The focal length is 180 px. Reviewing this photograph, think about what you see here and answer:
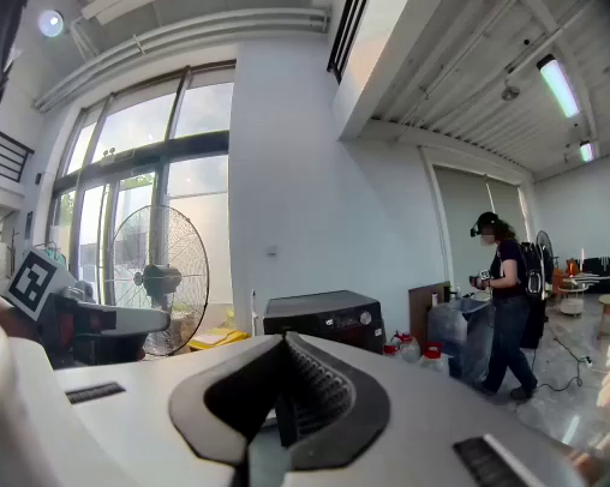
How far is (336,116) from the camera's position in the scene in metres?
1.791

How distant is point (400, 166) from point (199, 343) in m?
2.674

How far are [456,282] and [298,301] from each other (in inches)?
89.24

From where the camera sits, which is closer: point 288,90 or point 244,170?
point 244,170

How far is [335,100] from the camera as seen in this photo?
1.740 m

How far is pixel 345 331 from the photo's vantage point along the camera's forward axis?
83.8 cm

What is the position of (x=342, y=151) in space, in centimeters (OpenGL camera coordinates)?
(42.0, 99.8, -185.3)

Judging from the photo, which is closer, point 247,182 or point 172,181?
point 247,182

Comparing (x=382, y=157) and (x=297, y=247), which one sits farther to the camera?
(x=382, y=157)

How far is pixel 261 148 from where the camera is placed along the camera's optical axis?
1700mm

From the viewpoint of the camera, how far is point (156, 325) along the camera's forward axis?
148 millimetres

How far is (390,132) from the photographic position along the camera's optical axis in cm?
188.6

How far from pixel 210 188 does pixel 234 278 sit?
3.732 feet

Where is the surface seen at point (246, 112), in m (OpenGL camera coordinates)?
(-0.634, 1.493, -1.734)

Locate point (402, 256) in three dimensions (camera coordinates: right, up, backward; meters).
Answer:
(1.037, -0.130, -1.815)

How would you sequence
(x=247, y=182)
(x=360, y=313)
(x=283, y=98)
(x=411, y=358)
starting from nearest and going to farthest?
1. (x=360, y=313)
2. (x=411, y=358)
3. (x=247, y=182)
4. (x=283, y=98)

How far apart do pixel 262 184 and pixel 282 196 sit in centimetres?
23.0

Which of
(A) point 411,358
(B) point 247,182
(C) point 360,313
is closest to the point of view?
(C) point 360,313

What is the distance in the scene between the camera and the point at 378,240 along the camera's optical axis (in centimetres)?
178.4

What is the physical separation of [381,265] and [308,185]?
3.528ft

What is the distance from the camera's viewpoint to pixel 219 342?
3.765 feet

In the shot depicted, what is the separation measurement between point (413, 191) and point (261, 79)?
7.734 ft

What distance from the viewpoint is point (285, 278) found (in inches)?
62.08
